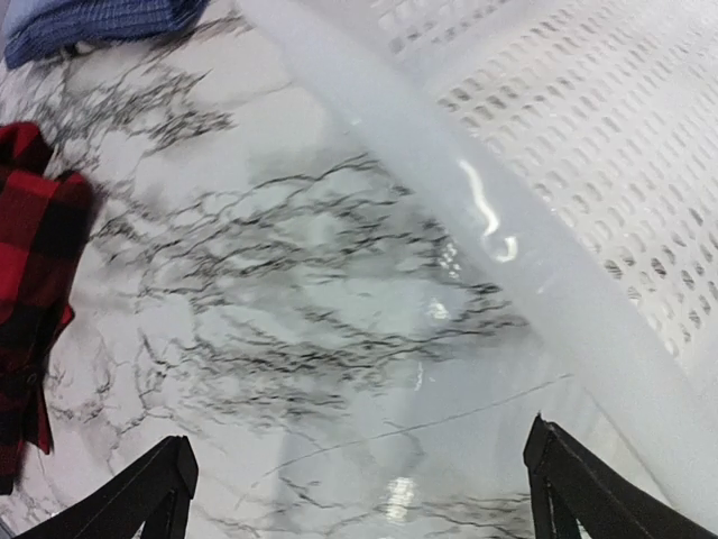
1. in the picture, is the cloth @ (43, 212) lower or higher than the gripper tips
The cloth @ (43, 212) is higher in the picture.
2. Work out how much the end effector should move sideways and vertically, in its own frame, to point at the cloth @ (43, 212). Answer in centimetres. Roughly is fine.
Shift 20 centimetres left and 3 centimetres up.
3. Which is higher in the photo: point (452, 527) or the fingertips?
The fingertips are higher in the photo.
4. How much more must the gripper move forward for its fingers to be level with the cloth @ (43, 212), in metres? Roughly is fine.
0.13 metres or so.
